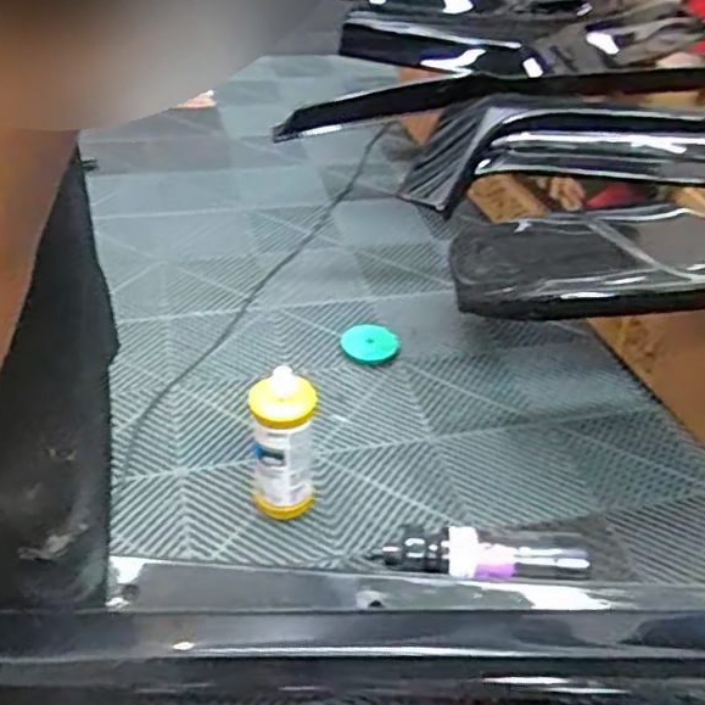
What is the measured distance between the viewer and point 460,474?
1246 mm

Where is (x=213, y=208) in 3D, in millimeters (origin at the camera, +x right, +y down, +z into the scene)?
(-315, -326, 1830)

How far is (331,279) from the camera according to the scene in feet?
5.850

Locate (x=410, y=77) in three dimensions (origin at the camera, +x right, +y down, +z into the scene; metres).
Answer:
(0.153, -0.719, 2.095)

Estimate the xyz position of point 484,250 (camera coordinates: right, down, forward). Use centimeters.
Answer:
(19.8, -15.4, 120.6)

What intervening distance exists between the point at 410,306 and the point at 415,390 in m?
0.341

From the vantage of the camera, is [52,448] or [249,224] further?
[249,224]

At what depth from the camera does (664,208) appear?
51.83 inches

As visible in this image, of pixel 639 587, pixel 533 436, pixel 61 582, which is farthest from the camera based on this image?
pixel 533 436

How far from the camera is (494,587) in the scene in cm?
102.3

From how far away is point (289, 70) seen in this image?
8.991 ft

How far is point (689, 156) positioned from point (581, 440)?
0.546 metres

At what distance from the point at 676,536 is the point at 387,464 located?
440 millimetres

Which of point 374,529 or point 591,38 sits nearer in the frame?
point 374,529

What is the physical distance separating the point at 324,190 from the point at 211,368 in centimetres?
76.4

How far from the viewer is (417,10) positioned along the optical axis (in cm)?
211.3

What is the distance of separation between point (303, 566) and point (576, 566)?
360mm

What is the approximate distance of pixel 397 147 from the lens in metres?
2.070

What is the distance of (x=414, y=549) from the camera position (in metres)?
1.034

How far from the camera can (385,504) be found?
1172 millimetres

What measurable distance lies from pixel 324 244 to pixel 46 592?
131.5 centimetres

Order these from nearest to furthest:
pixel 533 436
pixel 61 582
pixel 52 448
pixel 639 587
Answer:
1. pixel 52 448
2. pixel 61 582
3. pixel 639 587
4. pixel 533 436

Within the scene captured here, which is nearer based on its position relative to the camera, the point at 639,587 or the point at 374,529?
the point at 639,587
